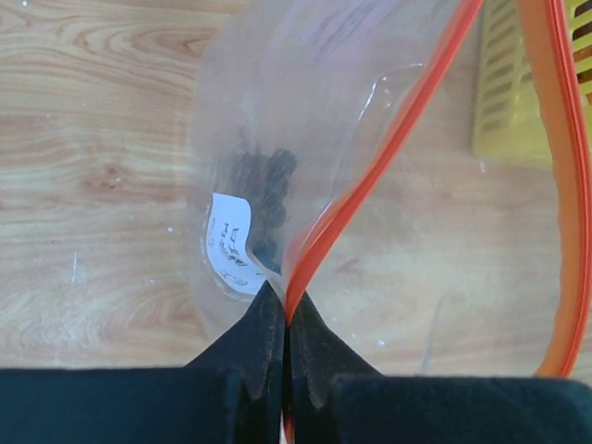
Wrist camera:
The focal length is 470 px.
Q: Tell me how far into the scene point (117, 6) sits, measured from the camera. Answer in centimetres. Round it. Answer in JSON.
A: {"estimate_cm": 34}
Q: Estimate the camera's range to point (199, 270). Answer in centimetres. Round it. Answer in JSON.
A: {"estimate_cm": 35}
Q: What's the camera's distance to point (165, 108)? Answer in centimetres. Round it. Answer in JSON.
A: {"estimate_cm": 35}
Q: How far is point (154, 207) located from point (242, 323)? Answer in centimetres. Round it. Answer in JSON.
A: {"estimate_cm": 26}
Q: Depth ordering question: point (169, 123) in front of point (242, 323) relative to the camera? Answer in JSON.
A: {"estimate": false}
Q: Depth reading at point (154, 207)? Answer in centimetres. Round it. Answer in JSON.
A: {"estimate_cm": 34}
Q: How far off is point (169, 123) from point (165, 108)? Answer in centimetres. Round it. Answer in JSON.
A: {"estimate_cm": 1}
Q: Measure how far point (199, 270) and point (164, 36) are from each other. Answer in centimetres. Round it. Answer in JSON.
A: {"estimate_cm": 17}
